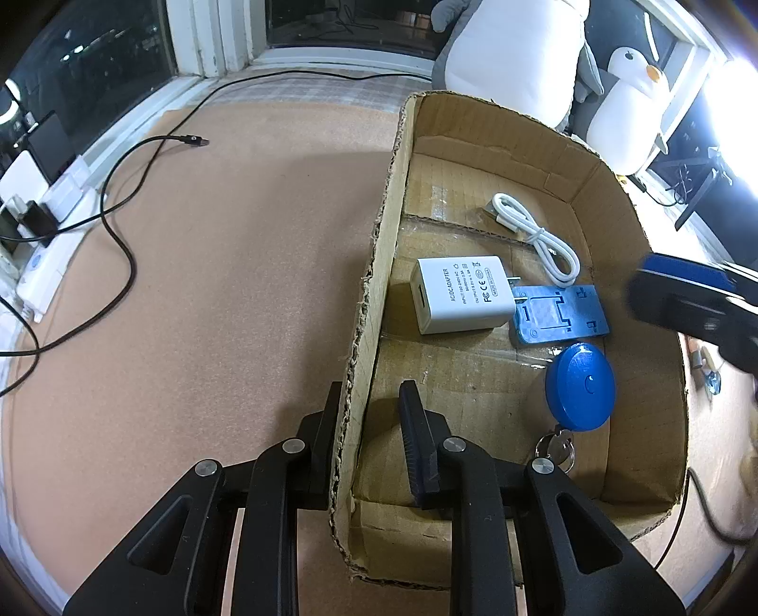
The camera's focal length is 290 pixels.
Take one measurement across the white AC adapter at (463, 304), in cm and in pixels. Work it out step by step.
Actual span ≈ 3.7 cm
Endpoints: (459, 257), (466, 331)
Span in the image = sqrt((466 - 459)^2 + (331 - 257)^2) = 74 px
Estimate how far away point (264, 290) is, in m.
0.153
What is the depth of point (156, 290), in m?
0.145
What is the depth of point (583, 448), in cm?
12.2
